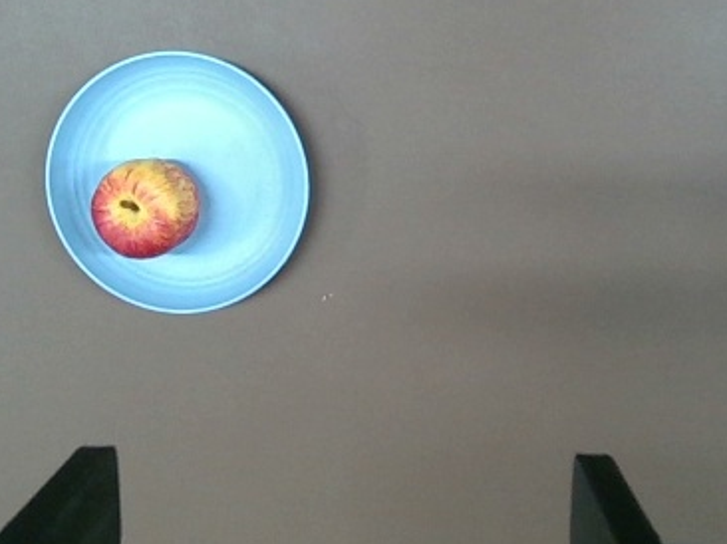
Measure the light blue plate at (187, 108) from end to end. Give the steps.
True size ≈ 19.8 cm
Edges: (46, 182), (308, 182)
Size in the image = 308 - 46 = 262 px
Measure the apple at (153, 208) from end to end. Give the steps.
True size ≈ 7.4 cm
Edges: (92, 208), (199, 208)
Size in the image = 199 - 92 = 107 px
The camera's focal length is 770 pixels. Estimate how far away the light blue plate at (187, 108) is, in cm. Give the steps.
Distance = focal length * true size / size in the image = 770 * 19.8 / 262 = 58.2 cm
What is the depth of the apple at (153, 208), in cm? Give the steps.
Distance = focal length * true size / size in the image = 770 * 7.4 / 107 = 53.3 cm
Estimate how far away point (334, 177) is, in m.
0.602
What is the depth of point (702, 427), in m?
0.634
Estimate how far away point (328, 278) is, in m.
0.614
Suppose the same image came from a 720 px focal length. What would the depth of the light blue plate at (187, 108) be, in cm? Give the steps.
Distance = focal length * true size / size in the image = 720 * 19.8 / 262 = 54.4 cm
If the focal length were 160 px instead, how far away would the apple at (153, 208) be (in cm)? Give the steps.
Distance = focal length * true size / size in the image = 160 * 7.4 / 107 = 11.1 cm
